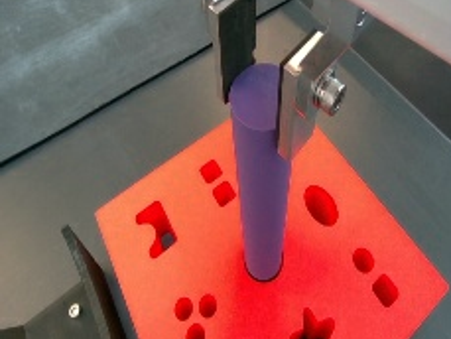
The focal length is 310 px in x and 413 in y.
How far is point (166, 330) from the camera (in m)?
0.243
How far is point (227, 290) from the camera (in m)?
0.257
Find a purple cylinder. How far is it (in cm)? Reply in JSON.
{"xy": [262, 174], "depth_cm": 16.0}
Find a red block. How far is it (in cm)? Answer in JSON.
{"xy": [351, 282], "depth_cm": 25.8}
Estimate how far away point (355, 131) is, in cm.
39.5
